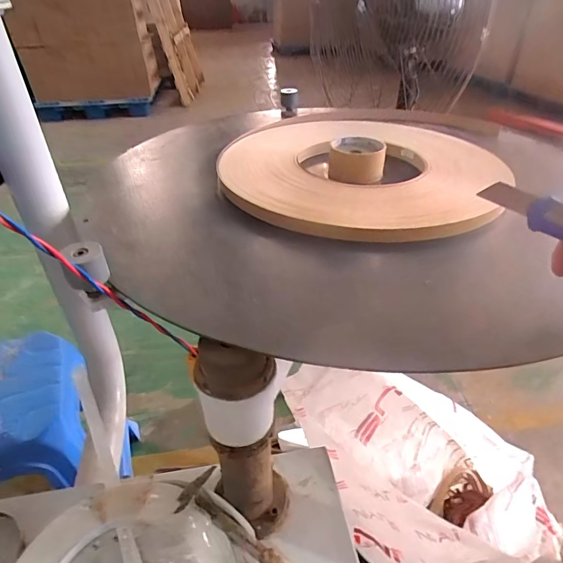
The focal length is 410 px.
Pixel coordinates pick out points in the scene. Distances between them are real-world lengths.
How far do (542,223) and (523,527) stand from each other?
357mm

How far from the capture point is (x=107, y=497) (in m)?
0.525

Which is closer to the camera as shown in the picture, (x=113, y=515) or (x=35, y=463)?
(x=113, y=515)

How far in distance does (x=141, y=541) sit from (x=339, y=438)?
41.6cm

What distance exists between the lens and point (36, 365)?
82.6 cm

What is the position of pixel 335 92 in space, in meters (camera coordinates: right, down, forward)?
(0.151, -0.523, 1.143)

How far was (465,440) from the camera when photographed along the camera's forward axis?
1.886ft

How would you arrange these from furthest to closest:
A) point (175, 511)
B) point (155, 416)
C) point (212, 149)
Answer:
point (155, 416) → point (212, 149) → point (175, 511)

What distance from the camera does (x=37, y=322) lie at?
1520 mm

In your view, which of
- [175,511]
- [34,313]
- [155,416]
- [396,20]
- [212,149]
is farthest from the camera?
[34,313]

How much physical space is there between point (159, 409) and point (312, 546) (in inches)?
34.80

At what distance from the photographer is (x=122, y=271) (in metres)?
0.422

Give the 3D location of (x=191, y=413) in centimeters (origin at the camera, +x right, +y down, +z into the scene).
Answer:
(-28.0, 41.2, 128.7)

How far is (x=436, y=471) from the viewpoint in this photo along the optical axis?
0.895 m

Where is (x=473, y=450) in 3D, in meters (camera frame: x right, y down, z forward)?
(0.269, 0.236, 0.577)

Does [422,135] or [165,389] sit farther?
[165,389]

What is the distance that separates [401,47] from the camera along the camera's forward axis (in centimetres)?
101.3

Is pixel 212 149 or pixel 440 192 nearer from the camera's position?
pixel 440 192

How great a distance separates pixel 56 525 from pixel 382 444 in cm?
59.8

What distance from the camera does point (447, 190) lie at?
53.5 cm

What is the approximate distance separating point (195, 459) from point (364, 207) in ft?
3.072

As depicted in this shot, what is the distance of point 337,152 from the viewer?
59.1 centimetres

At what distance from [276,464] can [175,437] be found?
0.742 metres
